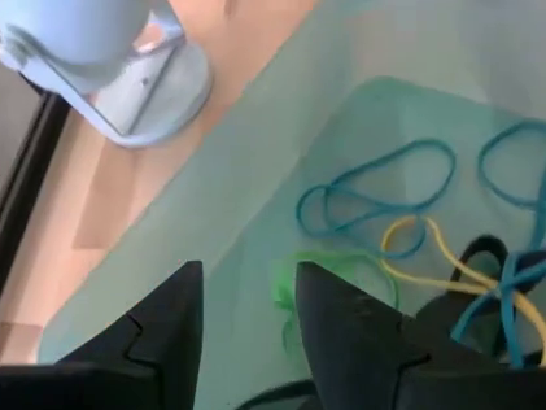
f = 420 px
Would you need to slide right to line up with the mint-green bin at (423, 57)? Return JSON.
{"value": true}

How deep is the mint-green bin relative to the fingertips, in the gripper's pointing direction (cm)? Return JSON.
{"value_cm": 17.2}

